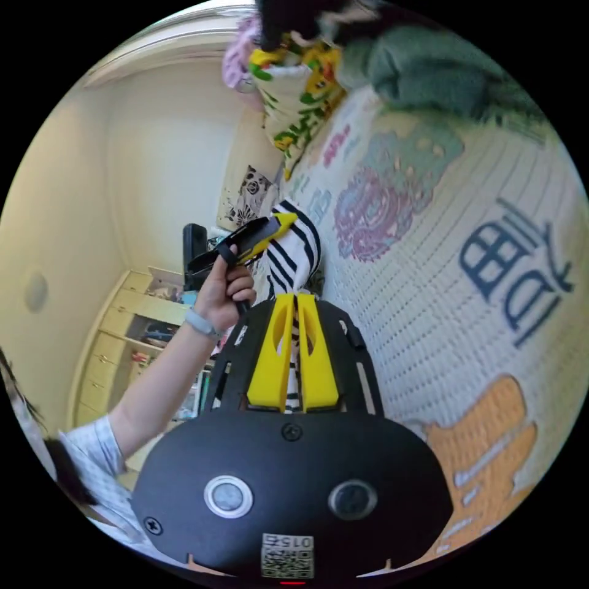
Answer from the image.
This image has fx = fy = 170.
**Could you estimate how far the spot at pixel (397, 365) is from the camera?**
Estimated at 10.3 cm.

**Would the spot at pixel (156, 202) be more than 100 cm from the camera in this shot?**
Yes.

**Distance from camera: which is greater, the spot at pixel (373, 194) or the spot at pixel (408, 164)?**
The spot at pixel (373, 194) is further away.

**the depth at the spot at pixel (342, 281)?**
About 18.9 cm.

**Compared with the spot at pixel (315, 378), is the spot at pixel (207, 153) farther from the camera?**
Yes.

